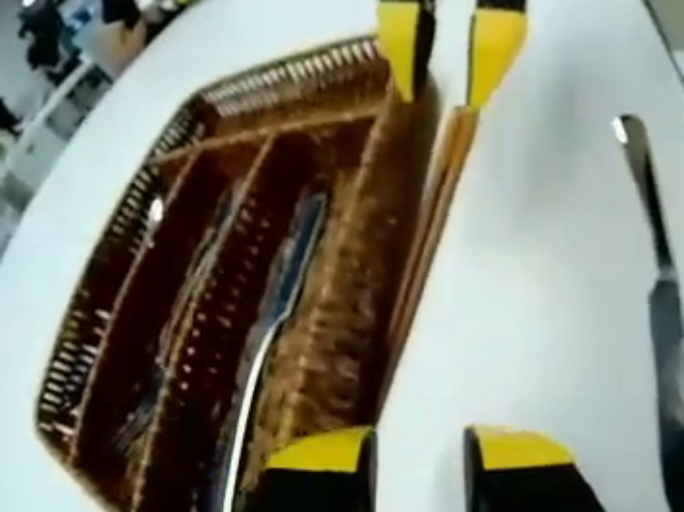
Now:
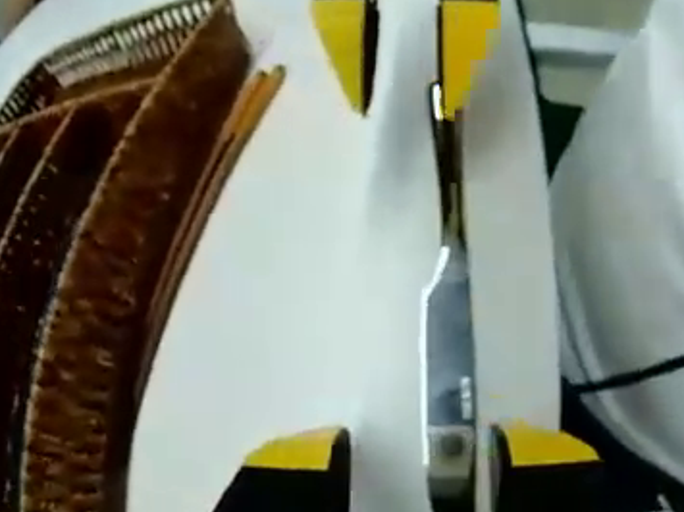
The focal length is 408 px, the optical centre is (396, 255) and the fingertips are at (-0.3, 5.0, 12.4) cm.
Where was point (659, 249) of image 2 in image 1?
out of view
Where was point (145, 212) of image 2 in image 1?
[379, 234]
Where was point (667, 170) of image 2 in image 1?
out of view
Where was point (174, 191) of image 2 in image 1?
[400, 217]
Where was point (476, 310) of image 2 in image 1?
out of view
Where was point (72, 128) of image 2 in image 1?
[272, 154]
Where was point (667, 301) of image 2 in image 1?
out of view
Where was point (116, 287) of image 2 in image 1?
[360, 303]
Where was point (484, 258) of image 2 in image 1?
[682, 267]
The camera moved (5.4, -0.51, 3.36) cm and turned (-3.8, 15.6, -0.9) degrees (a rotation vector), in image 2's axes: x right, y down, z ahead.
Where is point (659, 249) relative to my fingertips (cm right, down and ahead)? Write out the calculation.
Match in image 1: out of view, so can't triangulate
Estimated depth ≈ 14.1 cm
Right of the camera ≈ 10.7 cm
Down from the camera ≈ -0.3 cm
From the fingertips = (right, down, depth) - fingertips = (10.7, -0.3, 14.1) - (-0.3, 5.0, 12.4) = (11.0, -5.3, 1.7) cm
Would the fingertips close on that exact spot? no
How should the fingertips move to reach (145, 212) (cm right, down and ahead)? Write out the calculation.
Match in image 1: (379, 234)
Lens distortion: too large to triangulate
Estimated depth ≈ 16.3 cm
Right of the camera ≈ -11.7 cm
Down from the camera ≈ -2.0 cm
From the fingertips = (right, down, depth) - fingertips = (-11.7, -2.0, 16.3) - (-0.3, 5.0, 12.4) = (-11.4, -7.0, 3.9) cm
Would the fingertips close on that exact spot? no
